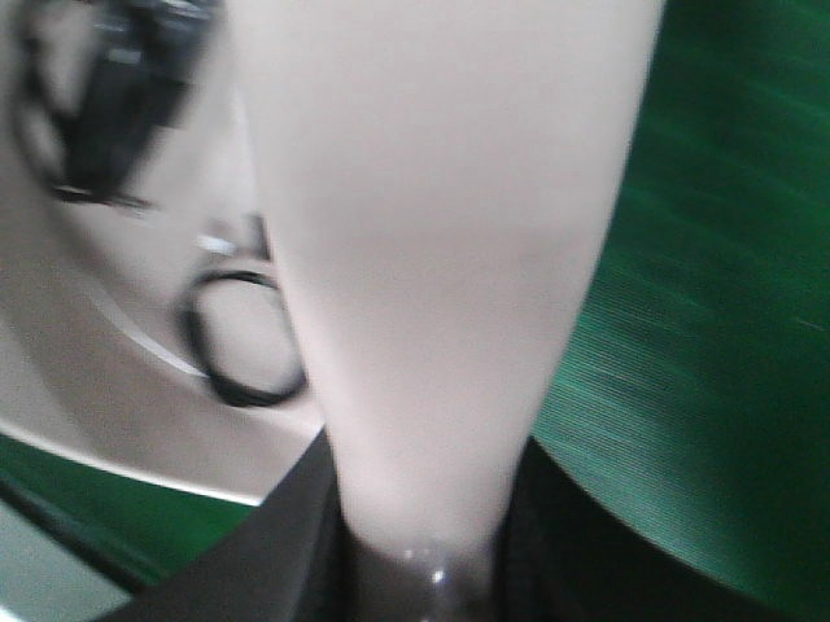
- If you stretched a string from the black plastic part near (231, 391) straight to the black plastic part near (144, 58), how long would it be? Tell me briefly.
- Estimated: 108 mm.
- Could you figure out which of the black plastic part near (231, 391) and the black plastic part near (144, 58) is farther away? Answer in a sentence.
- The black plastic part near (231, 391) is further.
